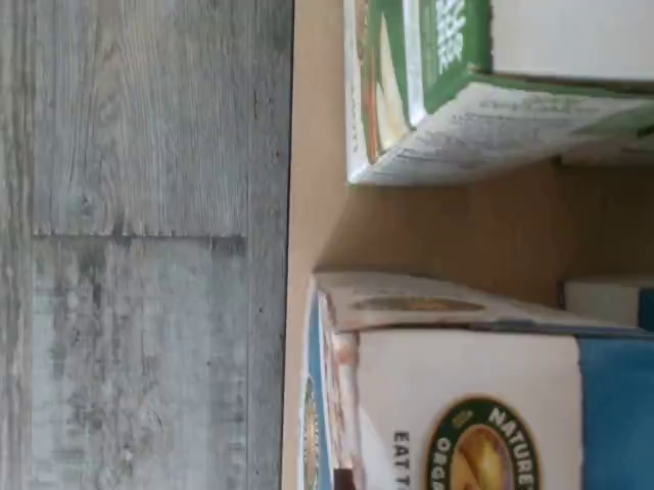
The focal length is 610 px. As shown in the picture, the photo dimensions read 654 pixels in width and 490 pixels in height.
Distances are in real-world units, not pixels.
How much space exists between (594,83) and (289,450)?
0.25 m

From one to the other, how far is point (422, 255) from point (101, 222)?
20.5 cm

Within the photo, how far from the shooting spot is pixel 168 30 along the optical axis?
1.278 feet

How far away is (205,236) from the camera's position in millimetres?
391

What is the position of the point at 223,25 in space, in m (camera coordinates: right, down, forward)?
(-0.071, -0.146, 0.391)

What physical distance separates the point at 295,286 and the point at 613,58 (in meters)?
0.22

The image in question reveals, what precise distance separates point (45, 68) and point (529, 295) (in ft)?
1.05

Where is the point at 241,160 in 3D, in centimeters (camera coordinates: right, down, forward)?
(-6.0, -6.1, 39.2)

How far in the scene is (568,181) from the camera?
32.2cm

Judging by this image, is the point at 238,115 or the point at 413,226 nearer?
the point at 413,226

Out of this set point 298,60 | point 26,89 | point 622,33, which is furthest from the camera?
point 26,89

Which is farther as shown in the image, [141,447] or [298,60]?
[141,447]

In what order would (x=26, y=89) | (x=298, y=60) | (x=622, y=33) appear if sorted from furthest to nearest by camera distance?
(x=26, y=89) > (x=298, y=60) > (x=622, y=33)

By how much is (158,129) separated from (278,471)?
0.752 ft

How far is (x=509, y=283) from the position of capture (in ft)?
1.04

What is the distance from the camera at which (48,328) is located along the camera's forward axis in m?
0.39

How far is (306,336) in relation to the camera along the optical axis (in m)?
0.30

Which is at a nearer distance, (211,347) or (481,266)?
(481,266)

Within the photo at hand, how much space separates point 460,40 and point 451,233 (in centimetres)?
20.4

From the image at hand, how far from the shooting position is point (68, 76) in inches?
15.20

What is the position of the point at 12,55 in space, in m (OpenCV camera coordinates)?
(-0.201, -0.125, 0.385)

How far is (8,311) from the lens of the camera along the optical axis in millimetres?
384

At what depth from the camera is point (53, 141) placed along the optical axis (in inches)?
15.18
